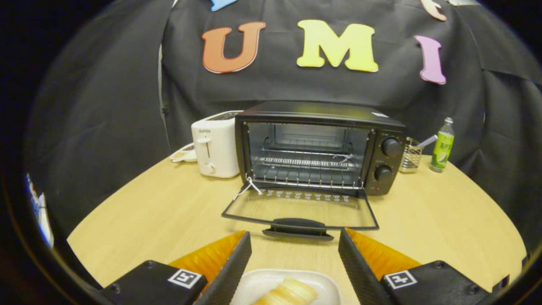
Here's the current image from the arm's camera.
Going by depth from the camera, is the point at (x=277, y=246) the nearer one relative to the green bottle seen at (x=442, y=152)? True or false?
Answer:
true
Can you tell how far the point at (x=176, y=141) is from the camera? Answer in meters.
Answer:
Looks like 0.961 m.
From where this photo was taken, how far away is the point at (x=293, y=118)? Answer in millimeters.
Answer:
Maybe 324 mm.
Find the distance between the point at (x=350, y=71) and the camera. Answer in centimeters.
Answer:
Roughly 66.3 cm from the viewpoint.
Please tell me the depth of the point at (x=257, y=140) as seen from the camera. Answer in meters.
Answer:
I'd say 0.429 m.
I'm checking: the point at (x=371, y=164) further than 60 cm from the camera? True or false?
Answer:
false
